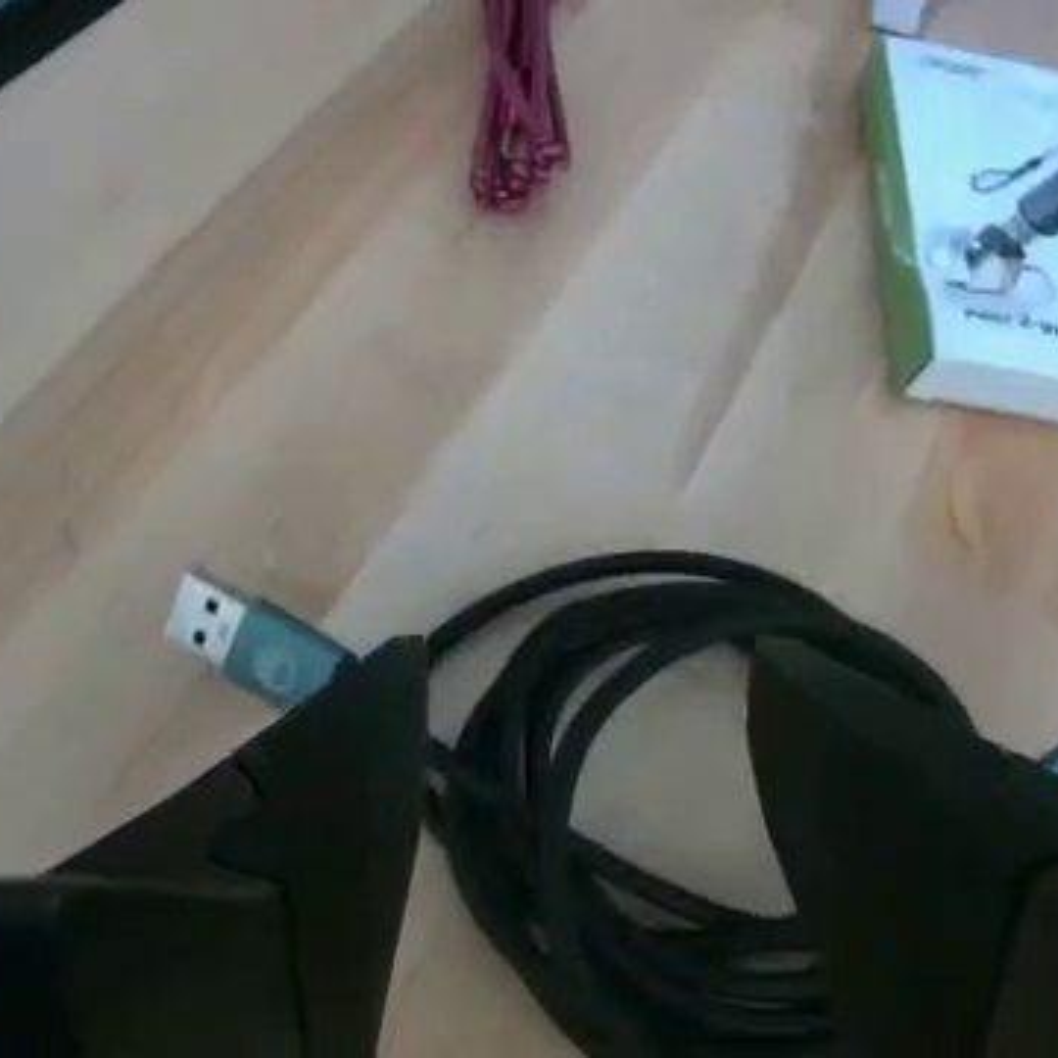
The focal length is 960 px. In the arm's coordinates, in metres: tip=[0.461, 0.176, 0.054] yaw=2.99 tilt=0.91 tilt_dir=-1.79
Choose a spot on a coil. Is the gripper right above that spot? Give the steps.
Coil: at (642, 733)
Going straight down, the gripper lands at: (555, 800)
Error right in the image ≈ 0.018 m
Error up in the image ≈ 0.017 m
Image right, in the arm's axes = (cos(yaw), sin(yaw)) = (cos(2.99), sin(2.99)) = (-0.989, 0.151)
Image up, in the arm's axes = (-sin(yaw), cos(yaw)) = (-0.151, -0.989)
Move = error right * image right + error up * image up = 0.018 * (-0.989, 0.151) + 0.017 * (-0.151, -0.989) = (-0.020, -0.014) m
New position = tip + move = (0.461, 0.176) + (-0.020, -0.014) = (0.441, 0.162) m
Length of the move = sqrt((-0.020)^2 + (-0.014)^2) = 0.024 m
Lined up (within 0.02 m)? 0.024 >= 0.02, so no
